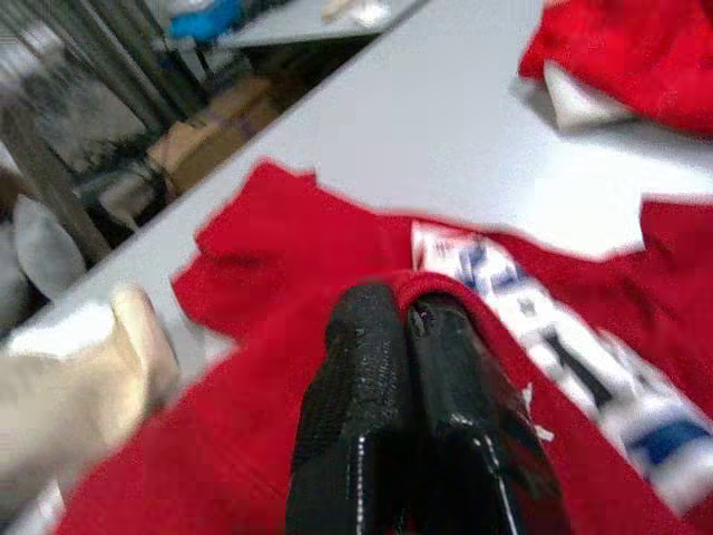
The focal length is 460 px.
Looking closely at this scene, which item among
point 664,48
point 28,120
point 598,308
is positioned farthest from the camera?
point 28,120

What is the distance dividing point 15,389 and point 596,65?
48.1 centimetres

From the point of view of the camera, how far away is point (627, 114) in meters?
0.323

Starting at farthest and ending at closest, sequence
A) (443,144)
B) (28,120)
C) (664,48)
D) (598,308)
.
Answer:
(28,120), (443,144), (664,48), (598,308)

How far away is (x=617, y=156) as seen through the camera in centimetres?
31.7

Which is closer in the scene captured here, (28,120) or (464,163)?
(464,163)

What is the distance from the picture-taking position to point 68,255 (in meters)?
1.163

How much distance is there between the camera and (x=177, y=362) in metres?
0.366

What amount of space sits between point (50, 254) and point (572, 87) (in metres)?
1.245

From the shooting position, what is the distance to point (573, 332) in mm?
173

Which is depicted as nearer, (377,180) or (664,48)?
(664,48)

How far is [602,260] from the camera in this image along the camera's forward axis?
24.9 cm

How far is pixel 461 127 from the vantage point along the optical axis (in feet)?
1.407

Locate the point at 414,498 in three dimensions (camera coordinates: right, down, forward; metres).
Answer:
(0.007, 0.031, 0.061)

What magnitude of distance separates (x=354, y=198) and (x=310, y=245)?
4.12 inches

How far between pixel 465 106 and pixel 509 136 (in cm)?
8.4

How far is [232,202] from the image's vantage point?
0.451 m

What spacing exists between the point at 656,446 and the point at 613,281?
127mm

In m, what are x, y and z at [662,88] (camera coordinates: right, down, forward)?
(0.202, -0.120, 0.302)

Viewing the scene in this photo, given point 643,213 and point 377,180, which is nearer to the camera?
point 643,213

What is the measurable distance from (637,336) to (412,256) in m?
0.127

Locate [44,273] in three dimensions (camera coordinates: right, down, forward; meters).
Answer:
(-0.810, 0.015, 1.145)

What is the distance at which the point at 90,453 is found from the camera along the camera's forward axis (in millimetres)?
272
